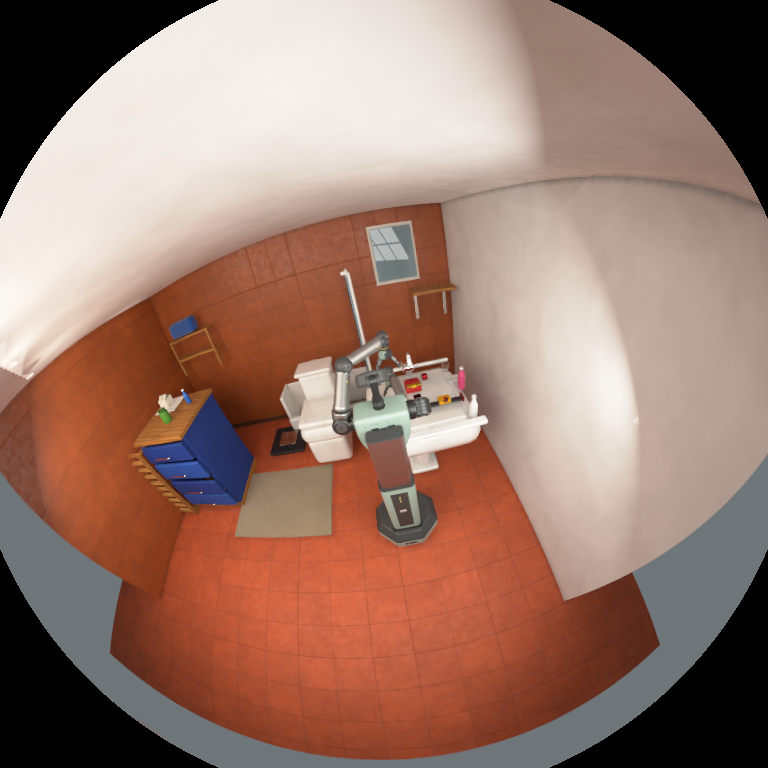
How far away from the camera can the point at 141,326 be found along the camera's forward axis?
87.85 inches

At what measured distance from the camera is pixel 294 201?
97.4 cm

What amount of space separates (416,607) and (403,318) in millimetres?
3136

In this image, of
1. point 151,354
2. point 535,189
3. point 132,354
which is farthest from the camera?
point 151,354

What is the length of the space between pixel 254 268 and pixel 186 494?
2.953 m

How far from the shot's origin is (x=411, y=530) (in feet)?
6.041

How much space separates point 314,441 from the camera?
2.663m

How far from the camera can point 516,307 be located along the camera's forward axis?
163.3 cm

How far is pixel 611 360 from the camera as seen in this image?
33.24 inches

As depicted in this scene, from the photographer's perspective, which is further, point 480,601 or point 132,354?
point 132,354

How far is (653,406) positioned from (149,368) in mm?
4652

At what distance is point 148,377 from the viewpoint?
2329 mm

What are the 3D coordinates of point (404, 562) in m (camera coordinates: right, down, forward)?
(0.179, 1.560, 1.816)

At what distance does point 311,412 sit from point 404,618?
225.2cm

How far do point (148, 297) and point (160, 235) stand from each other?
3.165 meters

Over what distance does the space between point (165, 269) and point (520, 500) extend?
3.631 meters

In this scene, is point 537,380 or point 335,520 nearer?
point 537,380

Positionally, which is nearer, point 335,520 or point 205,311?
point 335,520

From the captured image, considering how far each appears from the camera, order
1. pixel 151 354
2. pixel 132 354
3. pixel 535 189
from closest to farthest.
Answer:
1. pixel 535 189
2. pixel 132 354
3. pixel 151 354

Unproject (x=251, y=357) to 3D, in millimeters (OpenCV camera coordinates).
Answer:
(-1852, -370, 3178)

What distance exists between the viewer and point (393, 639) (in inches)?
48.65

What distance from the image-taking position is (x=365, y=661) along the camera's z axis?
108.2cm

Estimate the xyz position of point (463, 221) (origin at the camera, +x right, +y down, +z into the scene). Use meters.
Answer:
(0.772, -1.577, 2.010)
